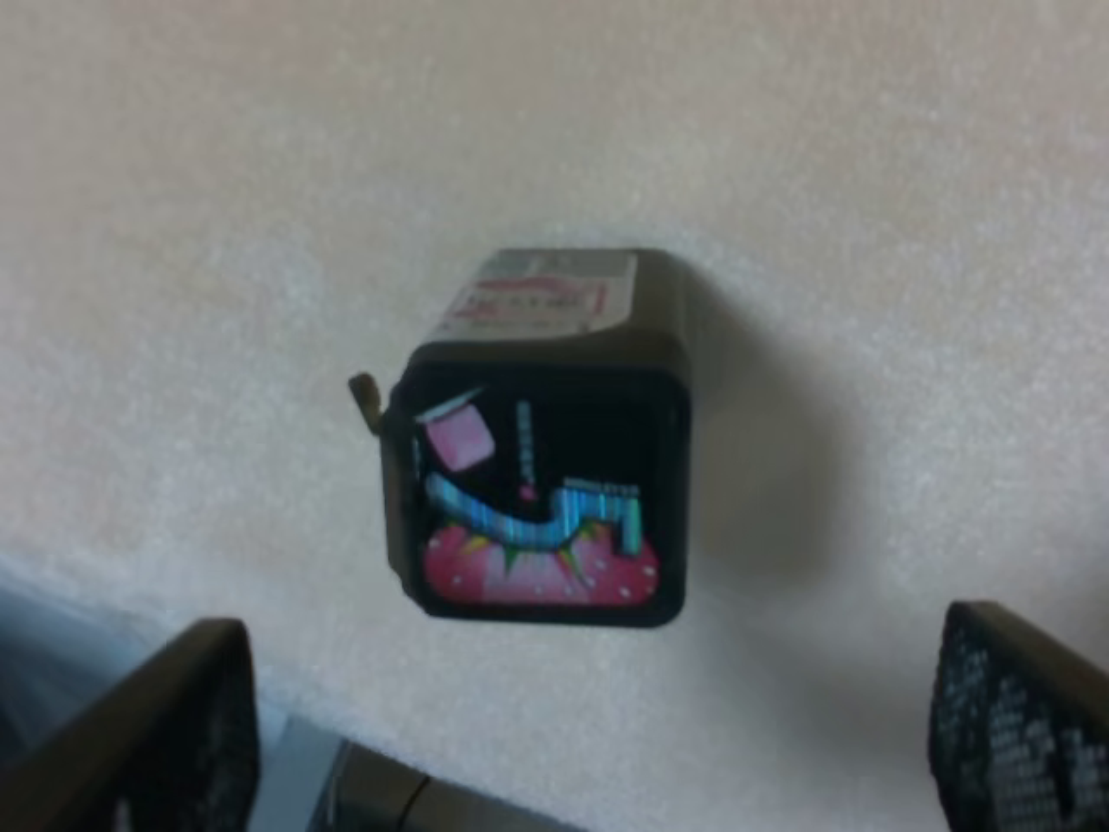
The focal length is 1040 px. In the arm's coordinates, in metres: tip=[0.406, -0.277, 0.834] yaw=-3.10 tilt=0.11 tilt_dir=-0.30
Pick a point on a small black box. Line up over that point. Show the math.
Small black box: pixel (536, 505)
Spot straight below the gripper: (606, 563)
Error right in the image ~ -0.010 m
Error up in the image ~ 0.008 m
Image right, in the arm's axes = (cos(yaw), sin(yaw)) = (cos(-3.10), sin(-3.10)) = (-0.999, -0.042)
Image up, in the arm's axes = (-sin(yaw), cos(yaw)) = (0.042, -0.999)
Move = error right * image right + error up * image up = -0.010 * (-0.999, -0.042) + 0.008 * (0.042, -0.999) = (0.010, -0.008) m
Goal = tip + move = (0.406, -0.277) + (0.010, -0.008) = (0.416, -0.285) m
Length of the move = sqrt(0.010**2 + (-0.008)**2) = 0.013 m
Lined up before moving (within 0.02 m)? 0.013 < 0.02, so yes
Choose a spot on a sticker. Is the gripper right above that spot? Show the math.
Sticker: pixel (529, 295)
Spot straight below the gripper: (606, 563)
Error right in the image ~ -0.015 m
Error up in the image ~ 0.031 m
Image right, in the arm's axes = (cos(yaw), sin(yaw)) = (cos(-3.10), sin(-3.10)) = (-0.999, -0.042)
Image up, in the arm's axes = (-sin(yaw), cos(yaw)) = (0.042, -0.999)
Move = error right * image right + error up * image up = -0.015 * (-0.999, -0.042) + 0.031 * (0.042, -0.999) = (0.016, -0.030) m
Goal = tip + move = (0.406, -0.277) + (0.016, -0.030) = (0.422, -0.307) m
Length of the move = sqrt(0.016**2 + (-0.030)**2) = 0.034 m
Lined up (within 0.02 m)? 0.034 >= 0.02, so no
